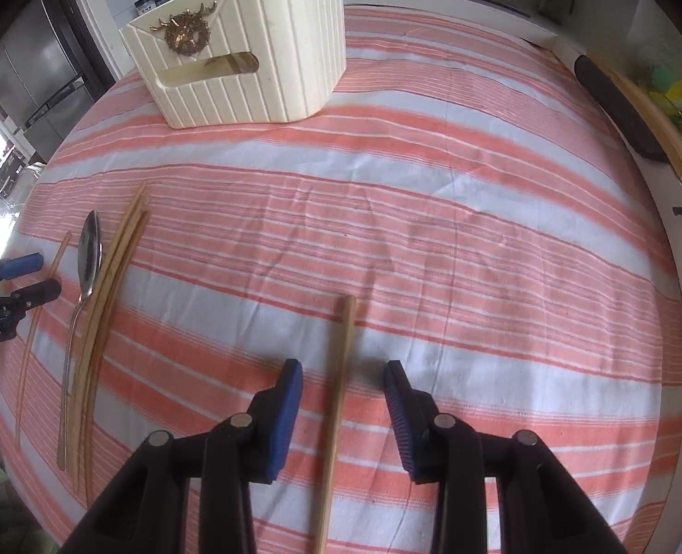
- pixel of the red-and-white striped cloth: 484,249
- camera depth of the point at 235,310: 136 mm
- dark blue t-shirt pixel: not in view
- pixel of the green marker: not visible
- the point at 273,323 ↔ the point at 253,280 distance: 26 mm
